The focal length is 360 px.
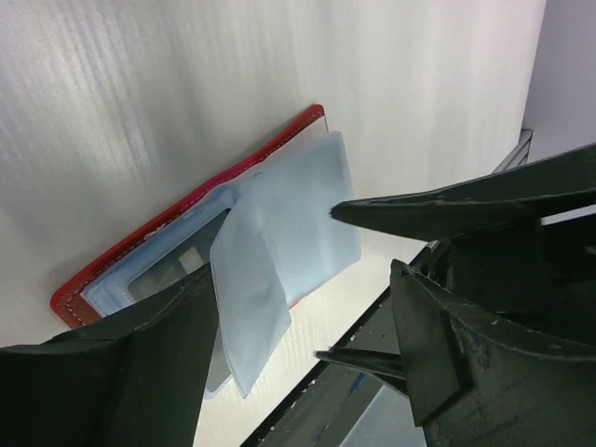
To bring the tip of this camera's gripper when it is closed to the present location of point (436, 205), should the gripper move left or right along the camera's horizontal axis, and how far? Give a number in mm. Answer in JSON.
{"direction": "right", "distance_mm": 55}

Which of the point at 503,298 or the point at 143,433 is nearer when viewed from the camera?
the point at 143,433

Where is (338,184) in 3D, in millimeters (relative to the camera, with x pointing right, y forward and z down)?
(21, 213, -23)

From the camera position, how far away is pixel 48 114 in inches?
4.41

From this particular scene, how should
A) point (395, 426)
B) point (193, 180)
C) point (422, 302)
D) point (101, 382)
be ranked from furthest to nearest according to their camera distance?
1. point (395, 426)
2. point (193, 180)
3. point (422, 302)
4. point (101, 382)

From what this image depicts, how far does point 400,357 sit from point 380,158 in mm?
171

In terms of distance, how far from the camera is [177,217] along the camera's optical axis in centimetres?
15.2

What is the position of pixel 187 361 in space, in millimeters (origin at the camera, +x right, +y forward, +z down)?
(-34, 106, 40)

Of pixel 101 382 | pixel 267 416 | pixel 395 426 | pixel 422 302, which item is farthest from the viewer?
pixel 395 426

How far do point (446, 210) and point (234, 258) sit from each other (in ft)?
0.305

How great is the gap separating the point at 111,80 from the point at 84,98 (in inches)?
0.43

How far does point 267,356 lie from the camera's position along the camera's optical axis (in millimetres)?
197

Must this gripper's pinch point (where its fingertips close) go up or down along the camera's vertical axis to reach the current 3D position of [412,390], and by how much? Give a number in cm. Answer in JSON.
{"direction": "down", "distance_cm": 3.5}

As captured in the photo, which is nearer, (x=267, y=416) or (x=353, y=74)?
(x=353, y=74)

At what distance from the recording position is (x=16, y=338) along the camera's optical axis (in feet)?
0.403

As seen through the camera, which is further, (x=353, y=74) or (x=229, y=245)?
(x=353, y=74)

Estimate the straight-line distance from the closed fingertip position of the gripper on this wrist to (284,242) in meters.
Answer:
0.050

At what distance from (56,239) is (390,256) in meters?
0.270

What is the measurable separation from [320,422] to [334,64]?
0.285 meters

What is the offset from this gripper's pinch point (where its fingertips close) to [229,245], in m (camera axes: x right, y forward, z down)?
(-0.032, 0.008, -0.010)

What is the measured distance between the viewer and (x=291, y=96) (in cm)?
18.6

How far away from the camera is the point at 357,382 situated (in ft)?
1.142

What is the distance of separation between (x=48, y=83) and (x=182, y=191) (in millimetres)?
60

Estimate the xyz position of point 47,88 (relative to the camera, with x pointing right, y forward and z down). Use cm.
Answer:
(-7.8, 11.0, -4.2)

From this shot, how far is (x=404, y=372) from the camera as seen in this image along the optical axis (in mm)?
126

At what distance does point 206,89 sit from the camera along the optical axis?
5.88 inches

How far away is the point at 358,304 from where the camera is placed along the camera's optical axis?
0.313 meters
